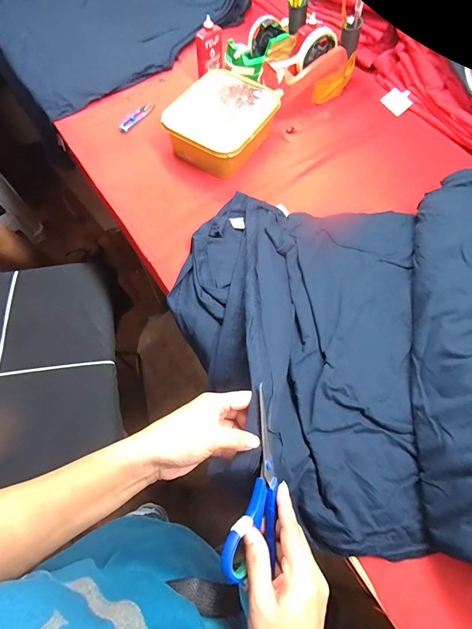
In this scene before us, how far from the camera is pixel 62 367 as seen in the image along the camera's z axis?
645mm

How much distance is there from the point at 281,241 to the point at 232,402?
28.4cm

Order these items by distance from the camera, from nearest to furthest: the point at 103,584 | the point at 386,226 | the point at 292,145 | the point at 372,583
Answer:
the point at 103,584
the point at 372,583
the point at 386,226
the point at 292,145

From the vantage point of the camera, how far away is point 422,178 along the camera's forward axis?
0.598m

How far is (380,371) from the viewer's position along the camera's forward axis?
17.59 inches

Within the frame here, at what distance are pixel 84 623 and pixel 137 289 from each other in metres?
1.390

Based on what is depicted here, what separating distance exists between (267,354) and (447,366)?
24.1cm

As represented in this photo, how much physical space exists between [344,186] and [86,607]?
2.180ft

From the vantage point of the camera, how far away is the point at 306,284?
502mm

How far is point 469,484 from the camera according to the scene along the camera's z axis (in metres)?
0.359

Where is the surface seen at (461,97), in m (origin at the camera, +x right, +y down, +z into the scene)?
(0.427, -0.411, 0.615)

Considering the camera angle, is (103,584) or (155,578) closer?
(103,584)

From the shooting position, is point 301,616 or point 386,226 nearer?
point 301,616

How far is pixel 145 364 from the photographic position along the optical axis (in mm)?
1083

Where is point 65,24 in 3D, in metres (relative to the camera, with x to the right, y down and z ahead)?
(-0.423, -0.717, 0.803)

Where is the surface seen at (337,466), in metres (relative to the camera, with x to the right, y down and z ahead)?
(0.126, 0.189, 0.404)

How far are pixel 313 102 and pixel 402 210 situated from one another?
329mm

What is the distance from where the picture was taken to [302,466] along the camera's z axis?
0.400 meters

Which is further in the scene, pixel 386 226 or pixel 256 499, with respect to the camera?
pixel 386 226

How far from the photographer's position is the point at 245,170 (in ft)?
2.044

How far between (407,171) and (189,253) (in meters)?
0.438

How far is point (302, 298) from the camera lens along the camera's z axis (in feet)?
1.615

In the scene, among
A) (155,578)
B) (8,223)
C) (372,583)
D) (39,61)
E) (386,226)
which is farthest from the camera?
(8,223)
